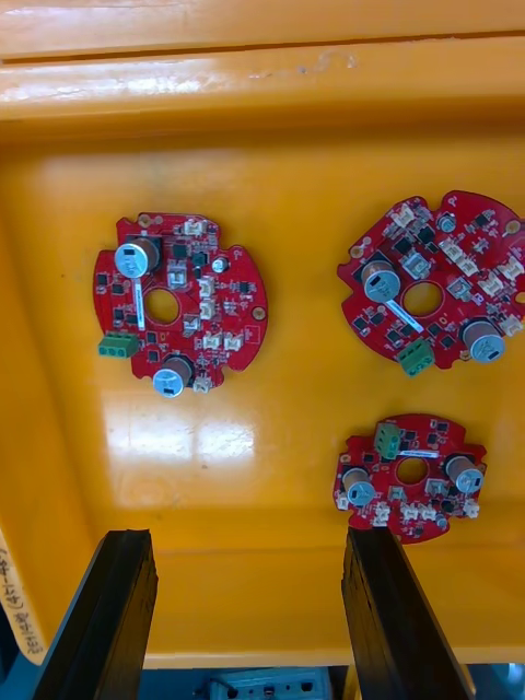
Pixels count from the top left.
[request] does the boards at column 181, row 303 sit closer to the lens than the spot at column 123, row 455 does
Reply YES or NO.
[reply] YES
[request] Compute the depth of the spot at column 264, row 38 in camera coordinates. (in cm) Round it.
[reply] About 12 centimeters from the camera.
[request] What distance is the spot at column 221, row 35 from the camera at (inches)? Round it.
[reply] The spot at column 221, row 35 sits about 5 inches away.
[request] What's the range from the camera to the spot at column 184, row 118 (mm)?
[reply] Close to 145 millimeters.
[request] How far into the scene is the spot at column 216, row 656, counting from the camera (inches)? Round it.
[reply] Around 10 inches.
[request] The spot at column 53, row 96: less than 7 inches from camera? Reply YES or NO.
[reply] YES
